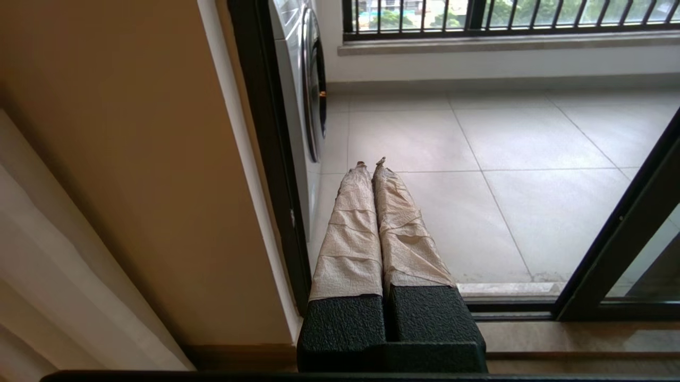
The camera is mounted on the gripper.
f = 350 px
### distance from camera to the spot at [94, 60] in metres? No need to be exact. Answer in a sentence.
The depth at the spot at [94, 60] is 0.4 m.

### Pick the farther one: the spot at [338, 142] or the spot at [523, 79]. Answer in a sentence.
Of the two, the spot at [338, 142] and the spot at [523, 79], the farther is the spot at [523, 79].

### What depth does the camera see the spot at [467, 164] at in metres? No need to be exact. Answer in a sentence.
The spot at [467, 164] is at a depth of 1.6 m.

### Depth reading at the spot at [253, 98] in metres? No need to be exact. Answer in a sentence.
The camera is separated from the spot at [253, 98] by 0.5 m.

